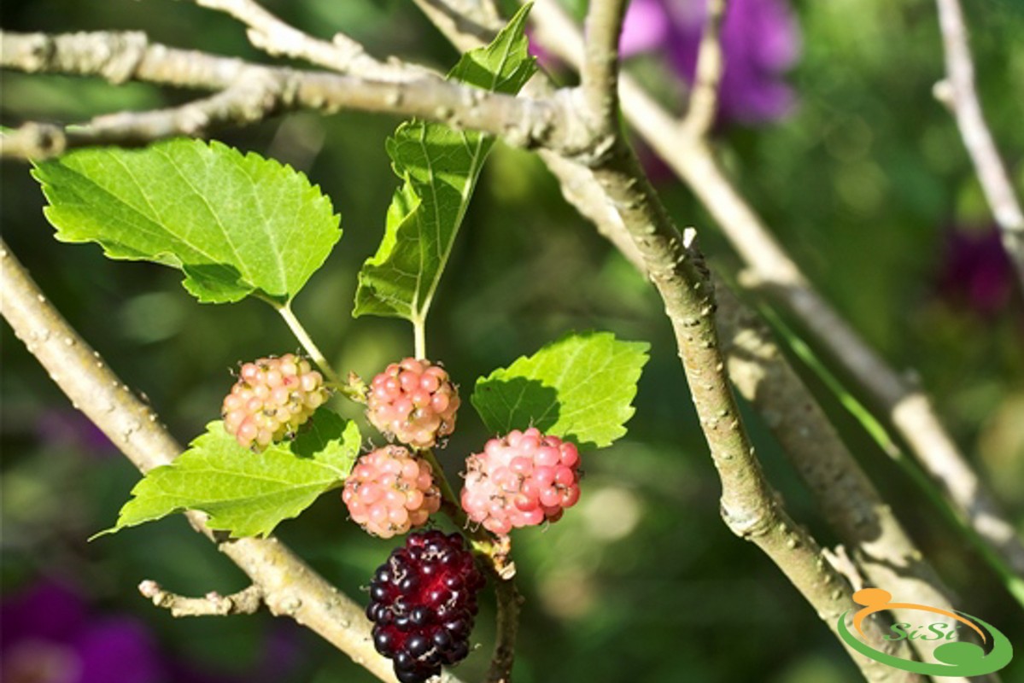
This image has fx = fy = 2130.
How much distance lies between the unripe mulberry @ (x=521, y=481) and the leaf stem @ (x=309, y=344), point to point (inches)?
approx 1.4 in
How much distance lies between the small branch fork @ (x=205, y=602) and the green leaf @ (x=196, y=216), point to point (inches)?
approx 1.9 in
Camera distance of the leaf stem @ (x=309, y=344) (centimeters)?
Looks like 26.9 cm.
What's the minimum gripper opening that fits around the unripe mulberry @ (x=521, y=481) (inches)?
Best guess: 0.4 in.
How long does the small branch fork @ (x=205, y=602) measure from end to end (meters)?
Roughly 0.015 m.
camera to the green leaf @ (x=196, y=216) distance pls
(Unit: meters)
Roughly 0.268 m from the viewpoint.
